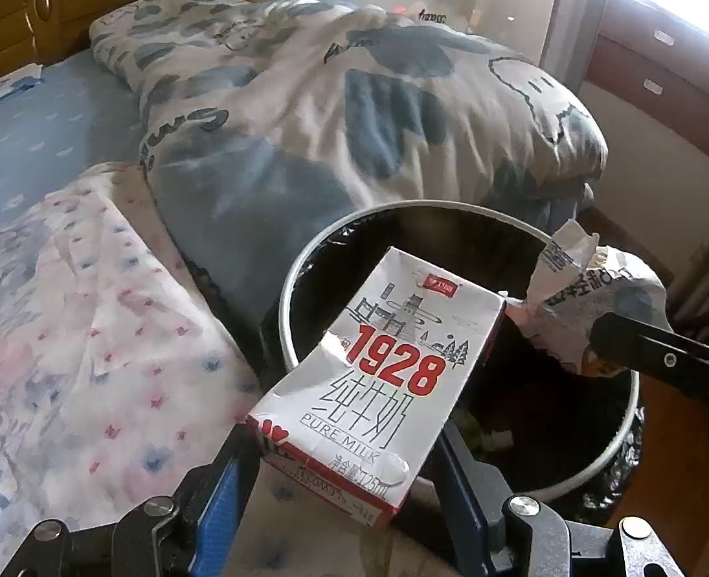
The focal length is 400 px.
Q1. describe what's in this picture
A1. A black gripper holds a white and red 1928 milk carton over a lined trash bin beside a bed, with a crumpled wrapper at the bin's right edge.

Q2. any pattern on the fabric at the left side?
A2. Yes, small stars

Q3. Okay, how far behind the red-and-white milk carton located at <378, 382> does pixel <164, 247> sit, in inches? Just the number.
A3. 7.2

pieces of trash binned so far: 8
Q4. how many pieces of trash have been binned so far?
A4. 8 pieces

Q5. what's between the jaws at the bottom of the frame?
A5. A white and red milk carton

Q6. Tell me how far into the scene pixel <289, 82> sits, measured from the camera. (in inches) Just the number.
A6. 15.8

